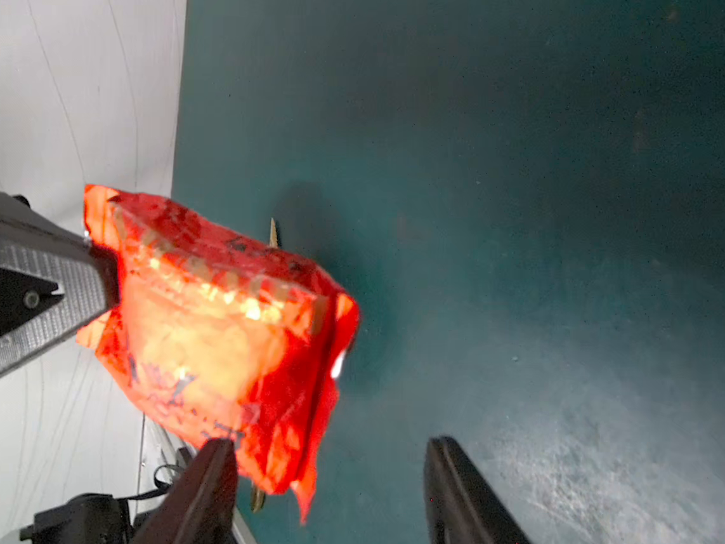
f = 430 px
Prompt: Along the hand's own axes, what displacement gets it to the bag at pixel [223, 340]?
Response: left by 24 mm / up by 14 mm / forward by 24 mm

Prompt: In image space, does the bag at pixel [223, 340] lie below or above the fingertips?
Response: above

